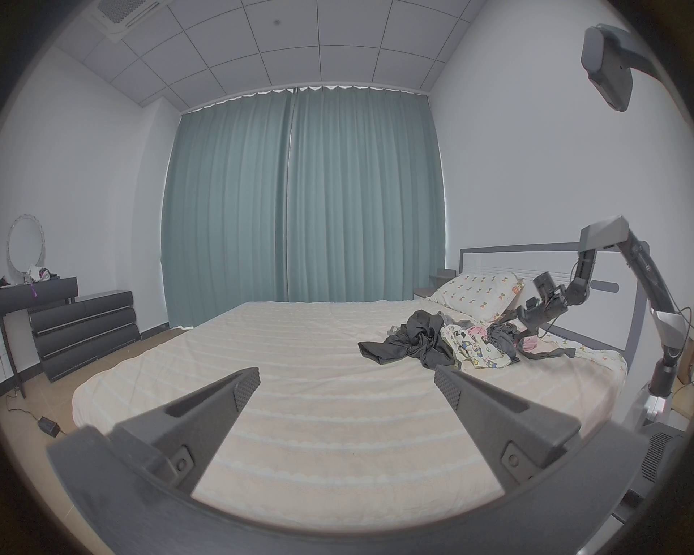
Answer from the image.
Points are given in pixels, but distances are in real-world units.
How far do you reckon pixel (251,360) is from pixel (489,166)?
6.3 feet.
What's the depth to pixel (356,203)?
5.8 feet.
Of pixel (372,312) and pixel (323,203), which is a longer way from the camera?
Pixel (323,203).
Is it the case that pixel (438,126) is closer to the camera than pixel (506,280)? True or false?
False.
Depth order question: does pixel (489,166) come after pixel (251,360) going away from the camera? True or false?
True.
